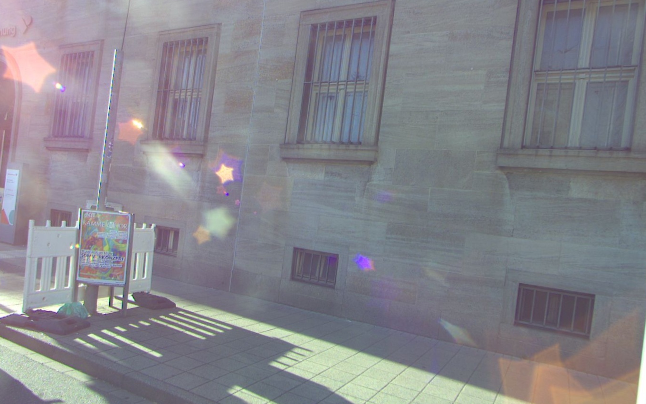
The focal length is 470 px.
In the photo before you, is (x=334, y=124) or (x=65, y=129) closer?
(x=334, y=124)

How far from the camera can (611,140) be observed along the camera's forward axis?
6.34 meters

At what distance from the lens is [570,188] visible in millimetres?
6200

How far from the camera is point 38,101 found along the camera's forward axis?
36.6ft

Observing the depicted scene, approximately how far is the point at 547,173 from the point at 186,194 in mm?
5999

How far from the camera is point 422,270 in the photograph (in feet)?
22.5

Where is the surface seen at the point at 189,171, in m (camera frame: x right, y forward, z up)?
(-2.58, 8.85, 0.56)

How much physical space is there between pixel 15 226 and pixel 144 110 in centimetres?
450

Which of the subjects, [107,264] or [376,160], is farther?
[376,160]

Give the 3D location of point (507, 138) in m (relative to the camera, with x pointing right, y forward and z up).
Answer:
(2.40, 6.53, 0.80)

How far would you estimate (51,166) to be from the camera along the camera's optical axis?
1074 centimetres

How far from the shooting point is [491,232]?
651 centimetres

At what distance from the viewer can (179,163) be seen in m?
8.99

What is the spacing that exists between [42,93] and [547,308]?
11.7m

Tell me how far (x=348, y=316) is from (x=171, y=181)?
4.39 meters

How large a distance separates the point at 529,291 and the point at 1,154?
1496 centimetres

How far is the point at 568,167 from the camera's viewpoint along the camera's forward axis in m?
6.13

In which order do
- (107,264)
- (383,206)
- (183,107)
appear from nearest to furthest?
(107,264), (383,206), (183,107)

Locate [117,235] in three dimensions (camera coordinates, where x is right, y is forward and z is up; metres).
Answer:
(-2.55, 5.54, -0.40)

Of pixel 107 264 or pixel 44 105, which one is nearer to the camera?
pixel 107 264

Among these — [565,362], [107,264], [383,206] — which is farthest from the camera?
[383,206]

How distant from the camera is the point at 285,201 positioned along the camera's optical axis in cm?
790

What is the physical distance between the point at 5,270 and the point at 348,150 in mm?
6454
